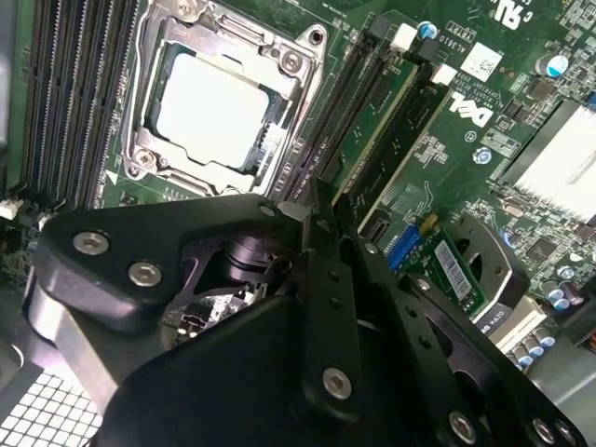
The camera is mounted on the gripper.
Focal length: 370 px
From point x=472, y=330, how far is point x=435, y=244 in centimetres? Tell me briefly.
Looks like 6.7 cm.
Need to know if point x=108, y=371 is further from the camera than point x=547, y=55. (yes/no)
No
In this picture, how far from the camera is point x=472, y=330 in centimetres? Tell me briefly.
Around 10.6 cm.
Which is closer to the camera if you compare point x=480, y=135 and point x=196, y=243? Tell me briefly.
point x=196, y=243
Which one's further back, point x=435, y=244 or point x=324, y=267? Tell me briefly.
Looks like point x=435, y=244.
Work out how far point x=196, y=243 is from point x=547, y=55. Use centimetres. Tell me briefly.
Roughly 15.9 cm in a straight line.
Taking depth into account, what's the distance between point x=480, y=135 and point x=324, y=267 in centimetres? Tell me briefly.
roughly 11.8 cm
